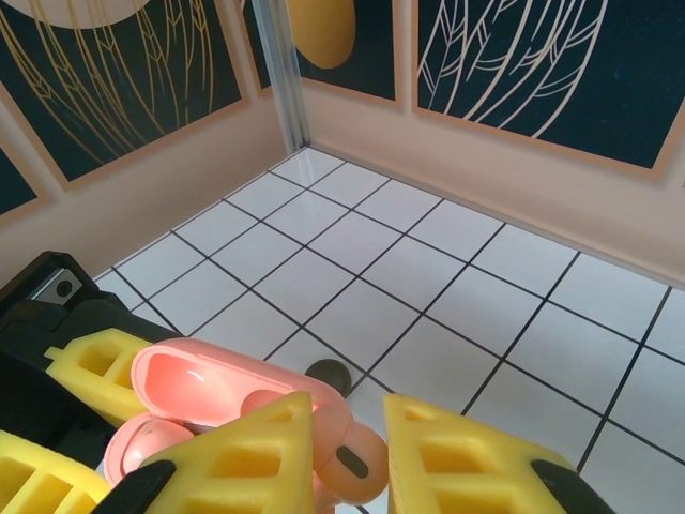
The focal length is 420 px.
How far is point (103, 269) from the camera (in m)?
0.632
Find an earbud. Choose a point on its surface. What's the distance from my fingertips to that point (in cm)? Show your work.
Where the fingertips would meet: at (351, 417), depth ≈ 9.3 cm
Earbud: at (157, 434), depth ≈ 10.6 cm
Forward = object depth - fingertip depth = 10.6 - 9.3 = 1.3 cm
Right of the fingertips ≈ -4.9 cm
Down from the fingertips ≈ 0.9 cm
Total distance = √(forward² + right² + down²) = √(1.3² + (-4.9)² + 0.9²) = 5.1 cm
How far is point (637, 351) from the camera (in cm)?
42.3
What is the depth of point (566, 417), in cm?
38.5
